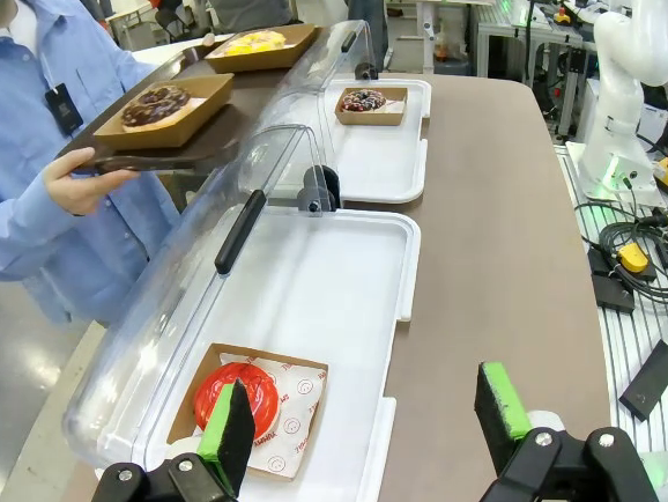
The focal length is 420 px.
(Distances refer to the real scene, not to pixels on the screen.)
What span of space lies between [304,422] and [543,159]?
0.622 meters

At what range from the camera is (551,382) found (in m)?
0.417

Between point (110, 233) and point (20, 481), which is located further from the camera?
point (20, 481)

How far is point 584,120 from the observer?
6.485 feet

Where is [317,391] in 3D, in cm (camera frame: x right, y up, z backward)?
(-1.8, -15.0, -43.2)

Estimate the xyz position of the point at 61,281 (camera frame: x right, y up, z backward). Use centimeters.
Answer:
(-42.0, -4.5, -55.4)

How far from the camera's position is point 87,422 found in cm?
27.4

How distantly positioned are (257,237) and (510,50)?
2552mm

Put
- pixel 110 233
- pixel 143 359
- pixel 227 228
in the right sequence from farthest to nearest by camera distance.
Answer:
1. pixel 110 233
2. pixel 227 228
3. pixel 143 359

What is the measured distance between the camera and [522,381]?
1.391 feet

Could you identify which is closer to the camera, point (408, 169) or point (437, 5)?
point (408, 169)

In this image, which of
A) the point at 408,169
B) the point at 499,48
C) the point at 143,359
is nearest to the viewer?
the point at 143,359

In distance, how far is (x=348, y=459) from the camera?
0.383 m

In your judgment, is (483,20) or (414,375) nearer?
(414,375)

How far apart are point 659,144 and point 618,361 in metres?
1.950

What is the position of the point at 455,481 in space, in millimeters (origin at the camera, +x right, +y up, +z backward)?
(121, -225, -358)

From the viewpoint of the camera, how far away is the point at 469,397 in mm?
421

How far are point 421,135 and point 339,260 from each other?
0.358m

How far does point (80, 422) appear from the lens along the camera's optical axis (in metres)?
0.275

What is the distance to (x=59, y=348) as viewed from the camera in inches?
61.34

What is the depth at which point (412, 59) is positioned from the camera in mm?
3265

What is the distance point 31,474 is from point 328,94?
168.6cm

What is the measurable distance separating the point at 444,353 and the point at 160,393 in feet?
1.024
